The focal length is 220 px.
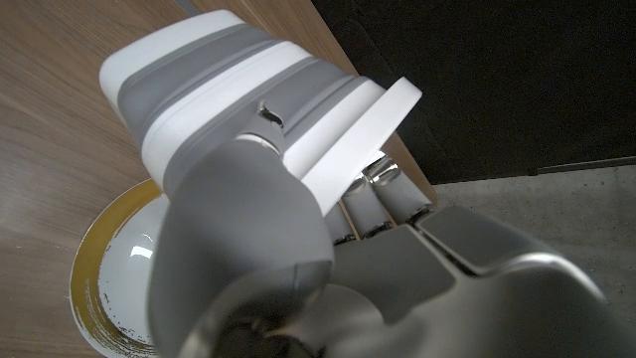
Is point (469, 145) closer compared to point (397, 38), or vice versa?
point (397, 38)

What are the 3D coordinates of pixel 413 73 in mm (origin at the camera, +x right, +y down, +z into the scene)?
(276, -281, 605)

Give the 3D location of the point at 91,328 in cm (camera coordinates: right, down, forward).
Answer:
(-26.7, 15.9, 26.7)

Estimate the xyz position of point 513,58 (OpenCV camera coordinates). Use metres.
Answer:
(0.454, -0.264, 0.502)

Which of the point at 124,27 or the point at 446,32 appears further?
the point at 446,32

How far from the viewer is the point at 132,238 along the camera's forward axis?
303 mm

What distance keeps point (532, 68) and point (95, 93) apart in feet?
2.71

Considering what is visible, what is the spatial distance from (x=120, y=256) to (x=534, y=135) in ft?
3.31

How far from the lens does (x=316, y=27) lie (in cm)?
54.6

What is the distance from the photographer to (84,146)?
27.6 cm

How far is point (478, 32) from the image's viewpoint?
1.575 feet

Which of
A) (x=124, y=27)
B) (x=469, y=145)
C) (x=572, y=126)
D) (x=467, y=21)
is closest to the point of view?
(x=124, y=27)

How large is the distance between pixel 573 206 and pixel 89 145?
49.01 inches

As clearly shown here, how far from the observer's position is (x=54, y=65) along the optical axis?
26.1cm

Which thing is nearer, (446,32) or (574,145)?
(446,32)

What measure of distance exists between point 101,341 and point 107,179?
0.18m

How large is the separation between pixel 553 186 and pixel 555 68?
0.51m

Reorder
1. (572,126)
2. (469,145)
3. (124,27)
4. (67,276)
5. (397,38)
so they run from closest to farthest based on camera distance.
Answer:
(67,276)
(124,27)
(397,38)
(572,126)
(469,145)

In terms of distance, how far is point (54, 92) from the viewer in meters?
0.26

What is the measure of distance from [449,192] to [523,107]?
1.684 feet

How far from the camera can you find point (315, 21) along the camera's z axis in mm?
543

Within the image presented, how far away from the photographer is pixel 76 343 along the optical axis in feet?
0.86

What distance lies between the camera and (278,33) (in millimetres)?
471
